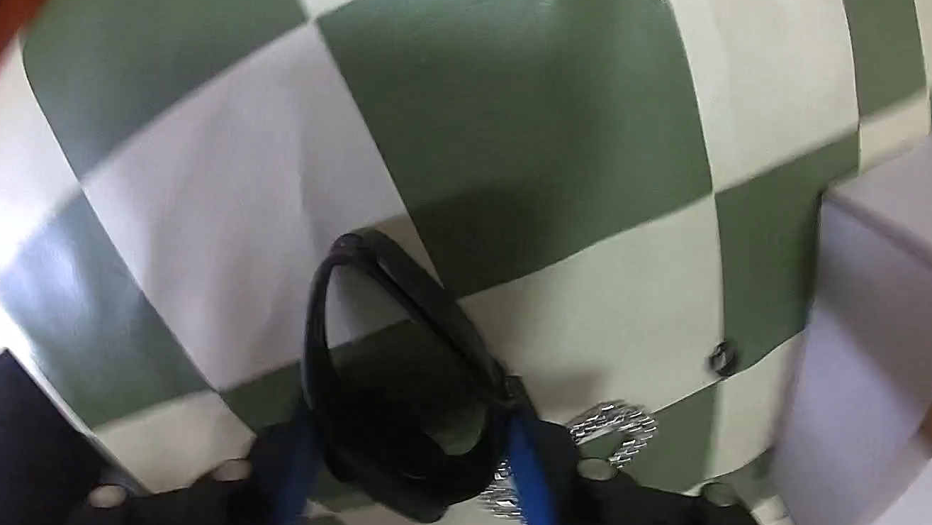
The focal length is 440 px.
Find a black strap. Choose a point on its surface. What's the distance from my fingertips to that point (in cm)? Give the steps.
Where the fingertips would meet: at (411, 385), depth ≈ 13.1 cm
Black strap: at (375, 448), depth ≈ 11.0 cm
Forward = object depth - fingertip depth = 11.0 - 13.1 = -2.1 cm
Right of the fingertips ≈ -1.0 cm
Down from the fingertips ≈ 1.3 cm
Total distance = sqrt(forward^2 + right^2 + down^2) = sqrt((-2.1)^2 + (-1.0)^2 + 1.3^2) = 2.7 cm
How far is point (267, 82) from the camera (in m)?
0.08
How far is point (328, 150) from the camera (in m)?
0.09
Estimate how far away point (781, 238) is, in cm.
9.9
